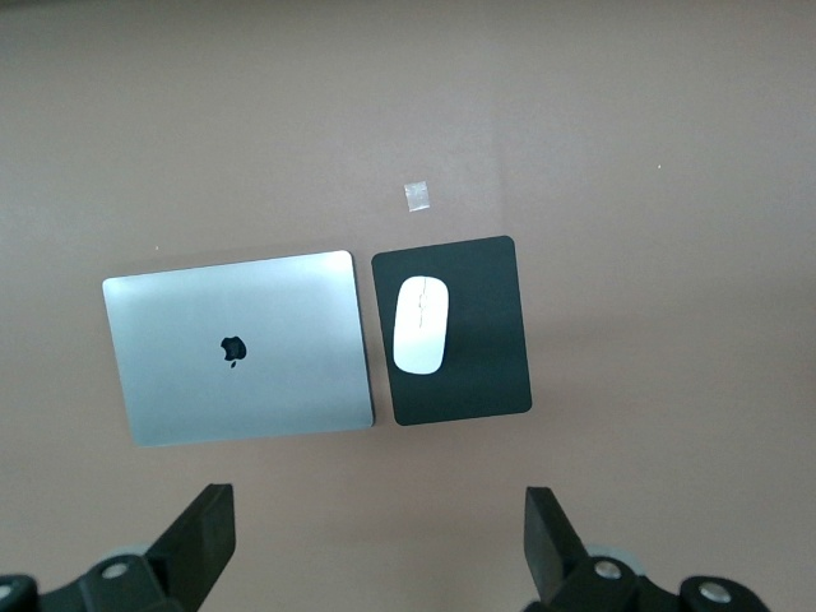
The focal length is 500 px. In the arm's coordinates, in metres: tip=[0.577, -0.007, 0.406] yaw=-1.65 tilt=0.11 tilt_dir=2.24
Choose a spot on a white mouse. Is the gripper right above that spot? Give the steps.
White mouse: at (421, 324)
Going straight down, the gripper lands at: (431, 309)
Offset right in the picture ≈ -0.012 m
Offset up in the picture ≈ -0.016 m
Picture right, in the arm's axes = (cos(yaw), sin(yaw)) = (cos(-1.65), sin(-1.65)) = (-0.079, -0.997)
Picture up, in the arm's axes = (-sin(yaw), cos(yaw)) = (0.997, -0.079)
Move = offset right * picture right + offset up * picture up = -0.012 * (-0.079, -0.997) + (-0.016) * (0.997, -0.079) = (-0.015, 0.013) m
Goal = tip + move = (0.577, -0.007) + (-0.015, 0.013) = (0.562, 0.006) m
Distance to move = sqrt((-0.015)^2 + 0.013^2) = 0.01985 m
Lined up (within 0.02 m)? 0.01985 < 0.02, so yes
